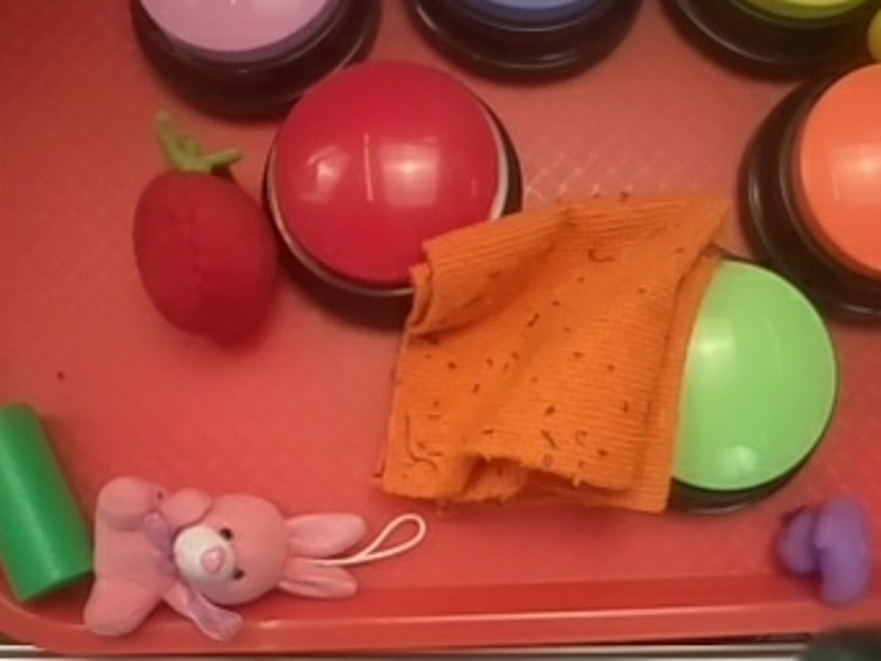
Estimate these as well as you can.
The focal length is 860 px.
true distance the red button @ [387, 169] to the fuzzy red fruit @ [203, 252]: 5.9 cm
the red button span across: 7.4 cm
